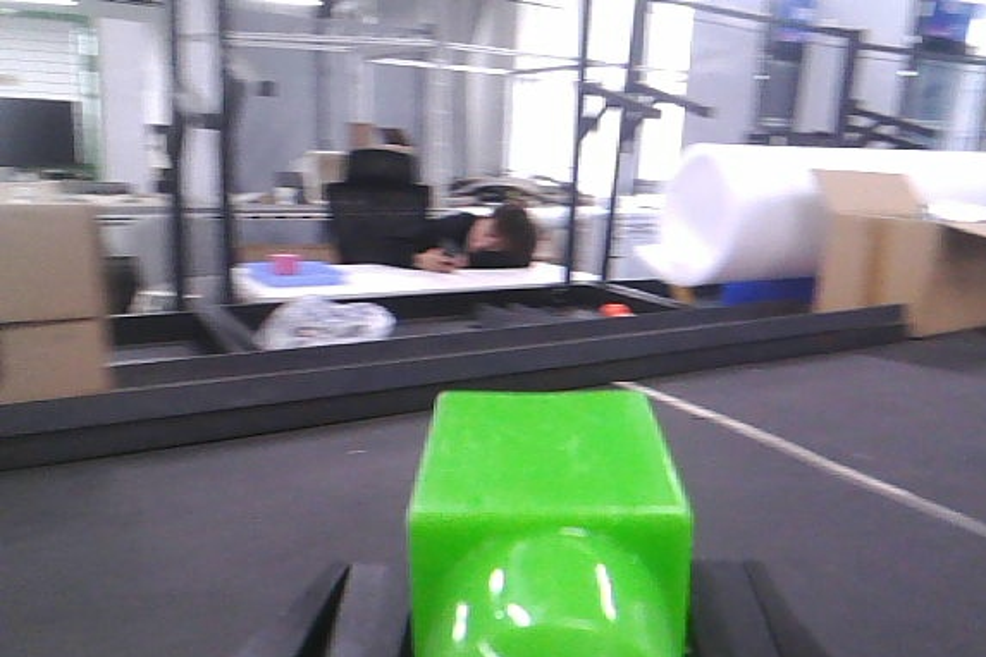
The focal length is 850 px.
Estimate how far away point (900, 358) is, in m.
1.627
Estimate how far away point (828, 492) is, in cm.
101.6
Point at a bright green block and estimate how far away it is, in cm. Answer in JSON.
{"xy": [553, 516], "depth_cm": 9.9}
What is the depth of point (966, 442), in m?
1.192
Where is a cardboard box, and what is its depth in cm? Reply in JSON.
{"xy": [950, 274], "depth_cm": 182.8}
